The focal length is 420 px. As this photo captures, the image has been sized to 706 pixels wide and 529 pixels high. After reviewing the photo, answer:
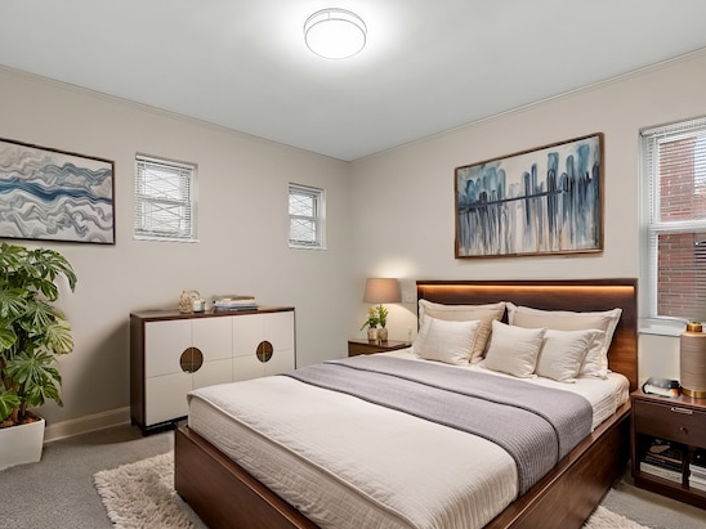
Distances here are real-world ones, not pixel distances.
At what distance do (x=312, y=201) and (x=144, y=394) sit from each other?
8.94ft

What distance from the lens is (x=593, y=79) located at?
304cm

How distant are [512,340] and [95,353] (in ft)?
10.4

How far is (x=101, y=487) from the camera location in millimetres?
2392

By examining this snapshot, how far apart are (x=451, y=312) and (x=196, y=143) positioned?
9.21 feet

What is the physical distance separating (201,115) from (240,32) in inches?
57.9

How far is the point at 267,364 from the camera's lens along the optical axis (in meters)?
3.86

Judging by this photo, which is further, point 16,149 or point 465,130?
point 465,130

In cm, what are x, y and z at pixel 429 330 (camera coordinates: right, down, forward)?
(63, 54, 342)

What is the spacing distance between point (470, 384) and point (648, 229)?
1778mm

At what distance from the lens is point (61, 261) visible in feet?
9.69

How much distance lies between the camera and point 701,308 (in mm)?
2362

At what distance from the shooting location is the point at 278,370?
156 inches

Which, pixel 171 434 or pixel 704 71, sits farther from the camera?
pixel 171 434

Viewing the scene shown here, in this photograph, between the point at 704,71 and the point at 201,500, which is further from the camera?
the point at 704,71

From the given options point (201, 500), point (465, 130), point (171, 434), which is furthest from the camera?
point (465, 130)

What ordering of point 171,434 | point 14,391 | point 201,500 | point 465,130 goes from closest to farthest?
point 201,500 < point 14,391 < point 171,434 < point 465,130

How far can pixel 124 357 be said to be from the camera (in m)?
3.45

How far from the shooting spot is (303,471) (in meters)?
1.55

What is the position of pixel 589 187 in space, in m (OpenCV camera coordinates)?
(1.79, -0.58, 3.13)

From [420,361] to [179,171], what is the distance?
2762 mm

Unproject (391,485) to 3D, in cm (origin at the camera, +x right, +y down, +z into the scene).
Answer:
(12, 71, 134)

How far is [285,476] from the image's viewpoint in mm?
1605
